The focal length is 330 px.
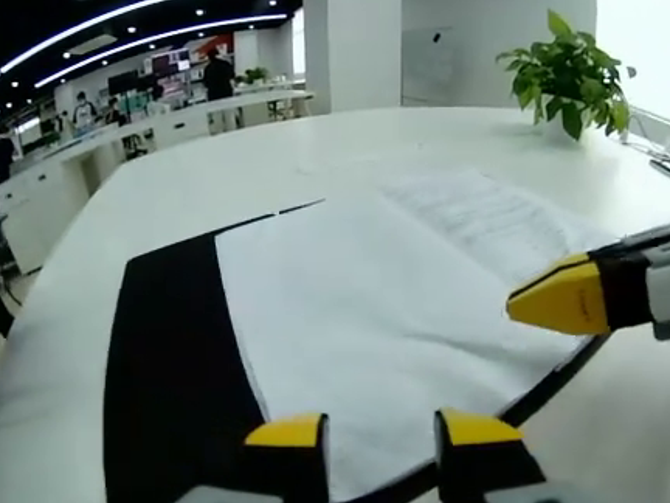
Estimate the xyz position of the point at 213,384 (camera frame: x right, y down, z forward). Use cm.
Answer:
(-7.7, 7.9, 17.8)

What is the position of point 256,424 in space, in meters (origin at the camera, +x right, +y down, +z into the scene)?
(-0.045, 0.091, 0.153)

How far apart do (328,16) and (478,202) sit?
2.681m

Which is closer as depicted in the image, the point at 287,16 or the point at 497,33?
the point at 497,33

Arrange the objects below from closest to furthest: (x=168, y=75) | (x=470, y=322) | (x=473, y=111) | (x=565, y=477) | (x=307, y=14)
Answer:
(x=565, y=477)
(x=470, y=322)
(x=473, y=111)
(x=307, y=14)
(x=168, y=75)

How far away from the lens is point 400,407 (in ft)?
0.496

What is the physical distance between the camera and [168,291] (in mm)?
265

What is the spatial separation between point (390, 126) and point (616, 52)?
7.033ft

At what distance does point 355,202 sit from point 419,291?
16.2cm

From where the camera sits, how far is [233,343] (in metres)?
0.207

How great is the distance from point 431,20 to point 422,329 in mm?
3807

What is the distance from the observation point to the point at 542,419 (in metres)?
0.131

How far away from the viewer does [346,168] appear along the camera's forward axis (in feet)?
1.633

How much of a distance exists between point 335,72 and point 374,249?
268.3cm

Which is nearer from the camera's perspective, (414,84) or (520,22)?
(520,22)

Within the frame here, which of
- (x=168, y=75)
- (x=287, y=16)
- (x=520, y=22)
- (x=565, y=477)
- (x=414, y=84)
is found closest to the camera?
(x=565, y=477)

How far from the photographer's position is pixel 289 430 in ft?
0.288

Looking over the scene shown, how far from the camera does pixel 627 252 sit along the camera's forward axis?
0.310ft

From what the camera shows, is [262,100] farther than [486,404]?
Yes

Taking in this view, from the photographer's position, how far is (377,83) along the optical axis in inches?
105.78

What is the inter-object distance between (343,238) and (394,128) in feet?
1.901

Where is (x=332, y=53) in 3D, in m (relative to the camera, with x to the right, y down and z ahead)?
(-0.074, -1.662, 2.396)

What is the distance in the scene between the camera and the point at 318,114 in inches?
112.50
